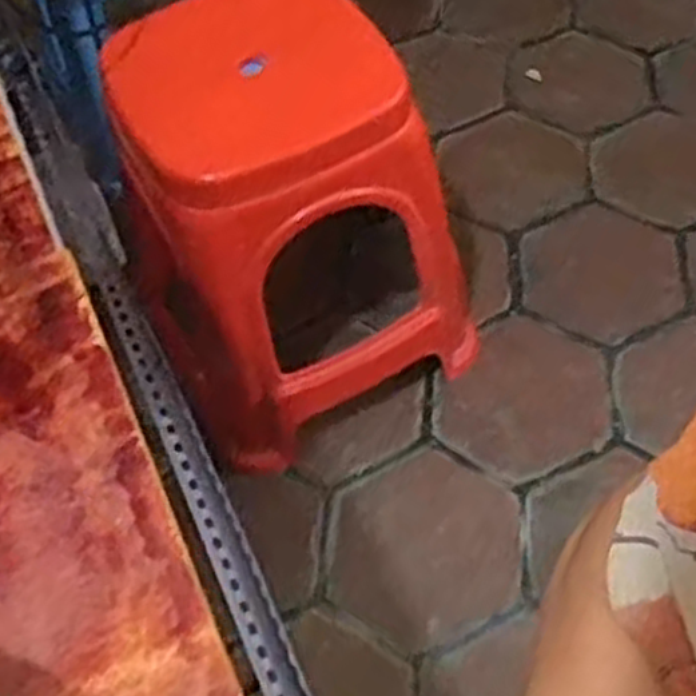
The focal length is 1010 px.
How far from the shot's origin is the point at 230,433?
118.5 cm

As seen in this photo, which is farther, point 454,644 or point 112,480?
point 454,644

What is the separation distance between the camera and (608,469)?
1.131m

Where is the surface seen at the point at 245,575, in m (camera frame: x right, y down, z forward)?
(-0.099, 0.222, 1.020)

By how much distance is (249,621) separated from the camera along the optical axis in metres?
0.995

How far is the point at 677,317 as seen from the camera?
1.271 m

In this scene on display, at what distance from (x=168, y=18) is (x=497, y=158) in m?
0.626

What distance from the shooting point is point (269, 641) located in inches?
38.40

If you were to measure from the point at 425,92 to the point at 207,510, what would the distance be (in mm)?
820

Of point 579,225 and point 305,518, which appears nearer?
point 305,518

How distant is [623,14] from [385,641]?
49.17 inches

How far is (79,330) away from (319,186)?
0.474m

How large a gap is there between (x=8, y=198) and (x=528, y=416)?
75.9 centimetres

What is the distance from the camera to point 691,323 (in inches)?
49.03

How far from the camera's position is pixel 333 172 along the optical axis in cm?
95.9

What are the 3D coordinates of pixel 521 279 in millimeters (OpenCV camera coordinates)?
(227, -89, 1295)

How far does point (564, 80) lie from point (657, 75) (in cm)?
14.2

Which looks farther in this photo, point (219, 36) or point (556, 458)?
point (556, 458)

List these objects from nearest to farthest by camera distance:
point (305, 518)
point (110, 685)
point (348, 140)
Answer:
1. point (110, 685)
2. point (348, 140)
3. point (305, 518)

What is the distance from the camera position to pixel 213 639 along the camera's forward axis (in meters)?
0.427

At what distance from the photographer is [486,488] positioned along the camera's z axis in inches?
45.48

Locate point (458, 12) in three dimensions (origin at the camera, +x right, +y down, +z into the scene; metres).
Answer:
(0.193, -0.586, 1.715)

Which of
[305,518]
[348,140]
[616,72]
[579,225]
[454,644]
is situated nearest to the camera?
[348,140]
